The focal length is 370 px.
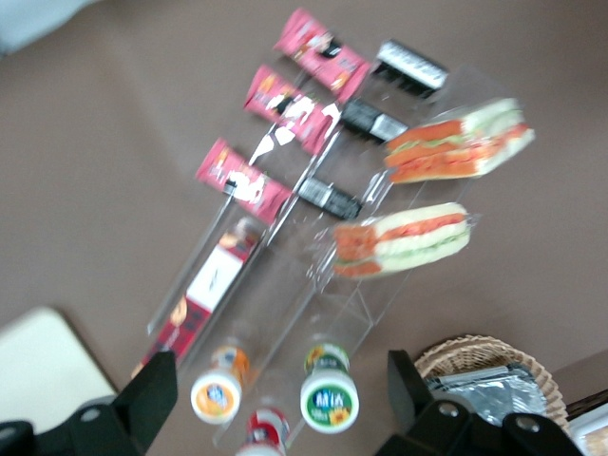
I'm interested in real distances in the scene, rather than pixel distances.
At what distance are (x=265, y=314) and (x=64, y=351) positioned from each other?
0.336 meters

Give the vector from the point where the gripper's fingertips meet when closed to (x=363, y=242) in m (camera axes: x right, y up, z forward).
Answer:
(0.058, 0.041, 0.166)

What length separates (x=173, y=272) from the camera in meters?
0.569

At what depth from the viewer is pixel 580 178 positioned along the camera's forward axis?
1.752ft

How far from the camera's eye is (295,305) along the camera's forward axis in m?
0.566

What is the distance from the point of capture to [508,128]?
1.054 feet

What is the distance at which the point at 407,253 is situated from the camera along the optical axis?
31.8 cm

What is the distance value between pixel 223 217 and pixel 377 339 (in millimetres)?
305

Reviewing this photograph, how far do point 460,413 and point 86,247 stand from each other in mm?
612

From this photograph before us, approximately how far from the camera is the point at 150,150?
0.547m

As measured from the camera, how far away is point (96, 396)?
1.953 feet

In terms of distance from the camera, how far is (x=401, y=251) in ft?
1.023

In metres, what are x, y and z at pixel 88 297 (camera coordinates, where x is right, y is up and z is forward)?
(-0.349, -0.111, 0.578)

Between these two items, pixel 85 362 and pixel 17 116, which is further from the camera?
pixel 85 362

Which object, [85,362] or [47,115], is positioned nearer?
[47,115]

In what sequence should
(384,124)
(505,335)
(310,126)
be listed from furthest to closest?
(505,335) > (310,126) > (384,124)

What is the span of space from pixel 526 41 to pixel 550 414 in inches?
21.26

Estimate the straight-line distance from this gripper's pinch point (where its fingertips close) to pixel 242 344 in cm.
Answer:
44.9

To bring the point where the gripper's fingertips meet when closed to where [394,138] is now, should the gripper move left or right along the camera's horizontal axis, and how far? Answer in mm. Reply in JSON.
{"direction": "right", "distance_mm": 98}

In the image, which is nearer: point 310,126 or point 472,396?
point 310,126

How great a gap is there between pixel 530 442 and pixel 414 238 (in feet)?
0.820

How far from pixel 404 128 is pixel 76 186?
1.604 feet

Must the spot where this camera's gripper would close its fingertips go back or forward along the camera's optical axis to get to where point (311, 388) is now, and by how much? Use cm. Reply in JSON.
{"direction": "forward", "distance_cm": 18.5}

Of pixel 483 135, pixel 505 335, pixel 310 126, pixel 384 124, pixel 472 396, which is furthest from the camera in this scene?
pixel 505 335

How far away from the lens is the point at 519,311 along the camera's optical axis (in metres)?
0.561

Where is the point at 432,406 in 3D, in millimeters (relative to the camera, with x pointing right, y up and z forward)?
(33, -47, 97)

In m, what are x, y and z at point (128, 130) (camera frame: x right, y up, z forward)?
(-0.269, 0.147, 0.545)
